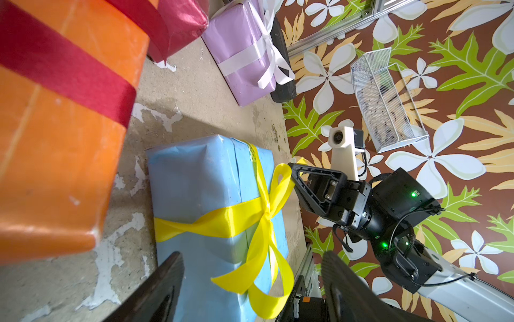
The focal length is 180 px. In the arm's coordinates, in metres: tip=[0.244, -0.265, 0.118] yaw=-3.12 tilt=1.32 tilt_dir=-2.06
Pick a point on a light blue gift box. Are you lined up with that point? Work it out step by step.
Light blue gift box: at (202, 175)
Spot straight below the gripper: (130, 265)
Offset right in the picture: about -0.009 m, after correcting for the viewing angle (in raw pixels, the point is right of the landing spot)
Offset up in the picture: about 0.052 m
Picture right, in the arm's axes = (cos(yaw), sin(yaw)) = (cos(-3.12), sin(-3.12)) = (-1.000, -0.022)
Picture up, in the arm's axes = (-sin(yaw), cos(yaw)) = (0.022, -1.000)
Move = offset right * picture right + offset up * picture up = -0.009 * (-1.000, -0.022) + 0.052 * (0.022, -1.000) = (0.010, -0.052) m
New position = tip + move = (0.244, -0.265) + (0.010, -0.052) = (0.254, -0.317) m
Length of the move = sqrt(0.010^2 + (-0.052)^2) = 0.053 m
Lined up (within 0.02 m)? 0.053 >= 0.02, so no
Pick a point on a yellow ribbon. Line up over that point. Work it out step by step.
Yellow ribbon: at (229, 220)
Spot straight below the gripper: (130, 265)
Offset right in the picture: about 0.011 m
Offset up in the picture: about 0.025 m
Picture right, in the arm's axes = (cos(yaw), sin(yaw)) = (cos(-3.12), sin(-3.12)) = (-1.000, -0.022)
Picture up, in the arm's axes = (-sin(yaw), cos(yaw)) = (0.022, -1.000)
Move = offset right * picture right + offset up * picture up = 0.011 * (-1.000, -0.022) + 0.025 * (0.022, -1.000) = (-0.010, -0.025) m
New position = tip + move = (0.244, -0.265) + (-0.010, -0.025) = (0.234, -0.290) m
Length of the move = sqrt((-0.010)^2 + (-0.025)^2) = 0.027 m
Lined up before moving (within 0.02 m)? 0.027 >= 0.02, so no
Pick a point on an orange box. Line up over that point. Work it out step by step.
Orange box: at (61, 143)
Spot straight below the gripper: (130, 265)
Offset right in the picture: about -0.082 m
Offset up in the picture: about 0.027 m
Picture right, in the arm's axes = (cos(yaw), sin(yaw)) = (cos(-3.12), sin(-3.12)) = (-1.000, -0.022)
Picture up, in the arm's axes = (-sin(yaw), cos(yaw)) = (0.022, -1.000)
Move = offset right * picture right + offset up * picture up = -0.082 * (-1.000, -0.022) + 0.027 * (0.022, -1.000) = (0.083, -0.025) m
New position = tip + move = (0.244, -0.265) + (0.083, -0.025) = (0.327, -0.290) m
Length of the move = sqrt(0.083^2 + (-0.025)^2) = 0.087 m
Lined up before moving (within 0.02 m)? 0.087 >= 0.02, so no
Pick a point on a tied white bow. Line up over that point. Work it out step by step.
Tied white bow: at (263, 46)
Spot straight below the gripper: (130, 265)
Offset right in the picture: about 0.060 m
Offset up in the picture: about 0.302 m
Picture right, in the arm's axes = (cos(yaw), sin(yaw)) = (cos(-3.12), sin(-3.12)) = (-1.000, -0.022)
Picture up, in the arm's axes = (-sin(yaw), cos(yaw)) = (0.022, -1.000)
Move = offset right * picture right + offset up * picture up = 0.060 * (-1.000, -0.022) + 0.302 * (0.022, -1.000) = (-0.053, -0.303) m
New position = tip + move = (0.244, -0.265) + (-0.053, -0.303) = (0.191, -0.568) m
Length of the move = sqrt((-0.053)^2 + (-0.303)^2) = 0.308 m
Lined up before moving (within 0.02 m)? 0.308 >= 0.02, so no
